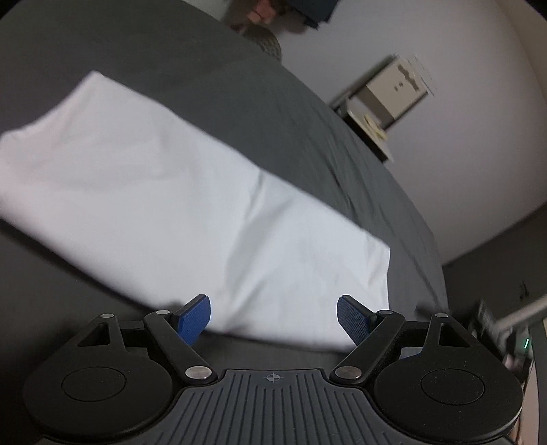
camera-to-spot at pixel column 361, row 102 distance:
152.0 cm
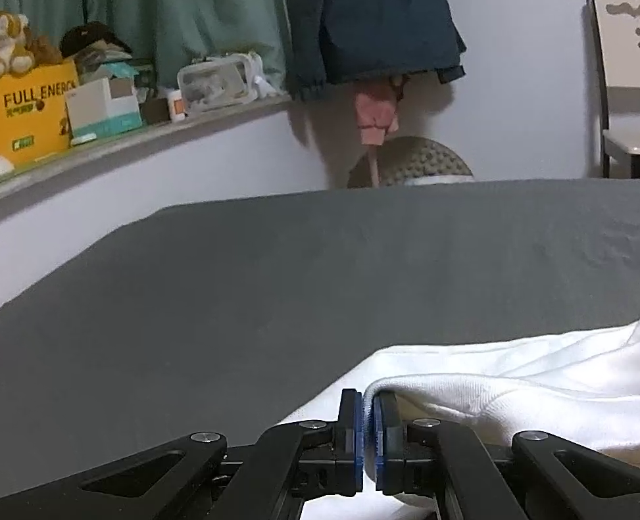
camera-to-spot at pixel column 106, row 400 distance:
34.8 cm
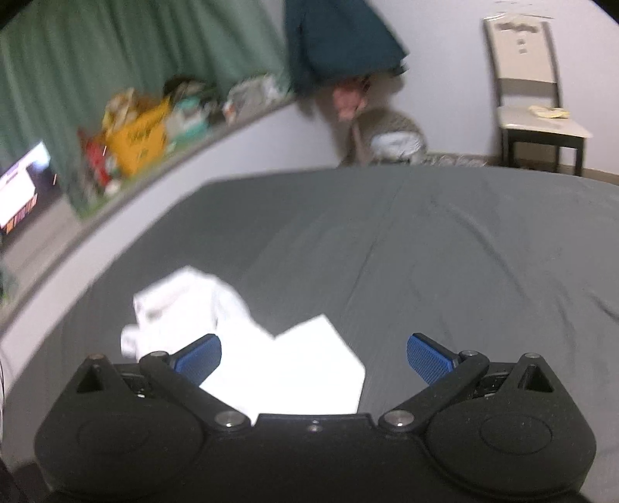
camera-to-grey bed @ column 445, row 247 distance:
38.6 cm
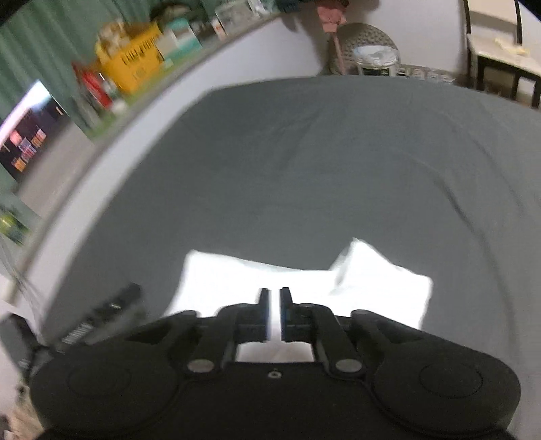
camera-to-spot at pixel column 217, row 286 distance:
36.9 cm
